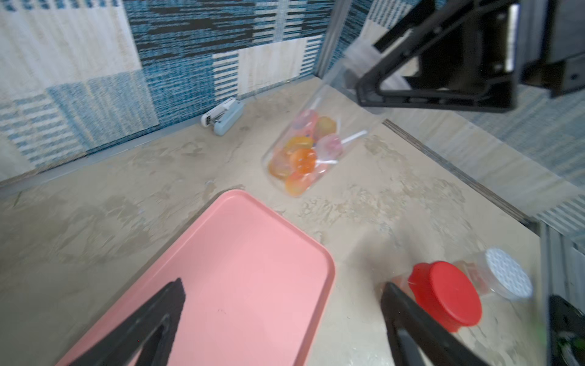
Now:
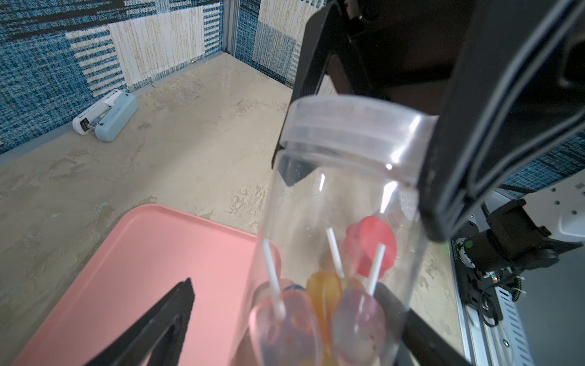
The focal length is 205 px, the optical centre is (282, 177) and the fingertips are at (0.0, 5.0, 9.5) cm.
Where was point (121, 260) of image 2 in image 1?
[214, 226]
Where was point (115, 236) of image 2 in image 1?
[213, 208]
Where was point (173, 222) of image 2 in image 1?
[254, 209]
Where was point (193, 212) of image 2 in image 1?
[270, 206]
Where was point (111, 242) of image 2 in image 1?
[210, 211]
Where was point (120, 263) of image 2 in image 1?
[214, 229]
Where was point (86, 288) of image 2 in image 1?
[191, 238]
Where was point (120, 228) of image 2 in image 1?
[217, 203]
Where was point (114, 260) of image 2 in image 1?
[210, 225]
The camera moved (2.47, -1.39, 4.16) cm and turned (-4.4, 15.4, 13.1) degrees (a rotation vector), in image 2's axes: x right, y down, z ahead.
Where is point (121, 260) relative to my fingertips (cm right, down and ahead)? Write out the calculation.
Match in image 1: (214, 226)
Lens distortion: small
Without the rotation = (214, 226) rotated by (4.4, -15.4, -13.1) degrees = (161, 237)
Shift in x = 161 - 121 = 40 px
Pixels from centre = 161 - 282 = -121 px
Depth = (focal length × move right - pixels from centre × move ahead) / shift = (205 × 2.47 - (-121) × 4.16) / 40 = (506.35 - (-503.36)) / 40 = 1009.71 / 40 = 25.2 cm
Right of the camera ≈ -19.9 cm
Down from the camera ≈ 9.6 cm
Offset = (right, down, depth) - fingertips = (-19.9, 9.6, 25.2) - (0.0, 5.0, 9.5) = (-19.9, 4.6, 15.7) cm
Between the fingers? no
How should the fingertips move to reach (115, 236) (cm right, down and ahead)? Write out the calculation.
Match in image 1: (213, 208)
Lens distortion: small
Without the rotation = (213, 208) rotated by (4.4, -15.4, -13.1) degrees = (154, 219)
Shift in x = 154 - 115 = 39 px
Pixels from centre = 154 - 282 = -128 px
Depth = (focal length × move right - pixels from centre × move ahead) / shift = (205 × 2.47 - (-128) × 4.16) / 39 = (506.35 - (-532.48)) / 39 = 1038.83 / 39 = 26.6 cm
Right of the camera ≈ -21.7 cm
Down from the camera ≈ 7.3 cm
Offset = (right, down, depth) - fingertips = (-21.7, 7.3, 26.6) - (0.0, 5.0, 9.5) = (-21.7, 2.3, 17.1) cm
Between the fingers? no
